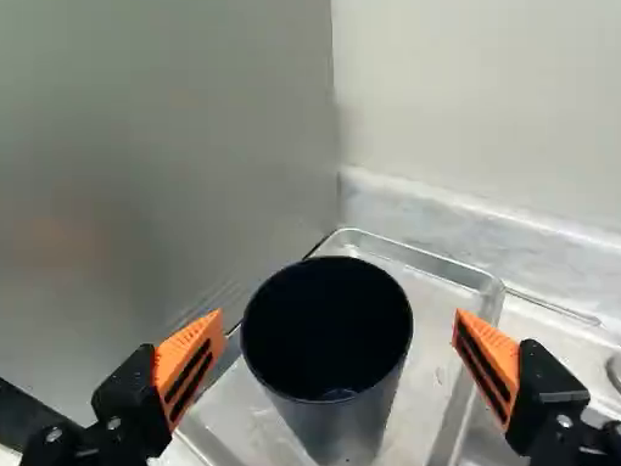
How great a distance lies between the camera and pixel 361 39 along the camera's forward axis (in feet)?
1.143

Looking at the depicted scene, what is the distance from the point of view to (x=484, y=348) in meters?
0.130

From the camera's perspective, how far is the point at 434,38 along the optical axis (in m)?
0.304

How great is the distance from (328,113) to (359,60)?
3.52 inches

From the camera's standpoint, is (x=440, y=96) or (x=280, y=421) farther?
(x=440, y=96)

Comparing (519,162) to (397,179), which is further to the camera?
(397,179)

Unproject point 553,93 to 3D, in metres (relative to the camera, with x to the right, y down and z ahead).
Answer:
(0.233, -0.135, 0.265)

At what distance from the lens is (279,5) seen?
0.239 metres

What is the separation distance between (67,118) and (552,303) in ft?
1.553

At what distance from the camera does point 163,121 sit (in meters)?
0.197

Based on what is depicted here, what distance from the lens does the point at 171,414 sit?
0.400 ft

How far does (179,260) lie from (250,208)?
79mm

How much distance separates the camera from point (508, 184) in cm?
32.9

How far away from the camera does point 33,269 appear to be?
164mm

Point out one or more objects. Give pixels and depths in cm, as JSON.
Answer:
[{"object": "black cup", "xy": [356, 428], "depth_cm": 14.4}, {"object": "metal tray", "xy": [441, 267], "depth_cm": 37.2}]

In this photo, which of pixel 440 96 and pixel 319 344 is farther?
pixel 440 96

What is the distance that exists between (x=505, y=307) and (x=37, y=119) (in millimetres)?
434

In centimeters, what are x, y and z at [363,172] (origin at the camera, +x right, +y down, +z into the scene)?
(7.9, -8.9, 43.4)
